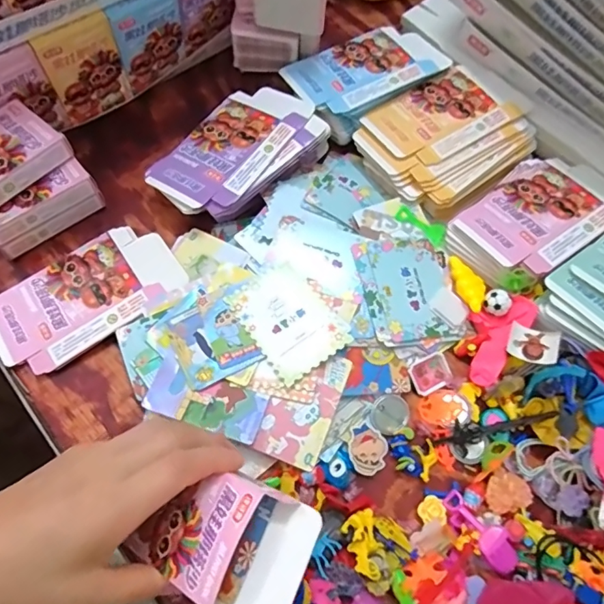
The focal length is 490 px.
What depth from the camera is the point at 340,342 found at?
0.373 m

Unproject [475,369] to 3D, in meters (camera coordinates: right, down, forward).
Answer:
(0.138, 0.054, 0.387)

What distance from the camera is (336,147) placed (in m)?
0.477

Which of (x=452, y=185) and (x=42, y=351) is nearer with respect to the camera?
(x=42, y=351)

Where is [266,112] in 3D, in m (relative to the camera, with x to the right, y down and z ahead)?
(-0.033, -0.174, 0.450)

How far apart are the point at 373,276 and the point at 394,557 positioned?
0.684 ft

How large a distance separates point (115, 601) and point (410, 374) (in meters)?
0.247

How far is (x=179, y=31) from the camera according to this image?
0.468m

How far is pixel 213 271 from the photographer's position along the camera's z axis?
39.9 cm

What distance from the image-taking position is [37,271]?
0.410 metres

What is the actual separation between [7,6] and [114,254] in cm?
19.3

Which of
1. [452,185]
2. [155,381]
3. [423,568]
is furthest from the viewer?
[452,185]

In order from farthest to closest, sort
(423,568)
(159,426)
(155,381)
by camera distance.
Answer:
(155,381) → (423,568) → (159,426)

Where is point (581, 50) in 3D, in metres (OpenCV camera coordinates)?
(0.238, -0.214, 0.415)

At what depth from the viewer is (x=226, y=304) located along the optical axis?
0.384m

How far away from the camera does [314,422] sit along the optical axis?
359mm

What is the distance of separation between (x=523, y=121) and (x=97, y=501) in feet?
1.529

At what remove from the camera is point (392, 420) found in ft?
1.234

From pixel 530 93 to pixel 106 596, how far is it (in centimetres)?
52.0

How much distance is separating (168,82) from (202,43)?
52 mm

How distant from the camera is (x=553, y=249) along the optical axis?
39.8 centimetres

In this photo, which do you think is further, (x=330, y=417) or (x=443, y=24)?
(x=443, y=24)

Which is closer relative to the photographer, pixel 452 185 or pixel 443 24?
pixel 452 185
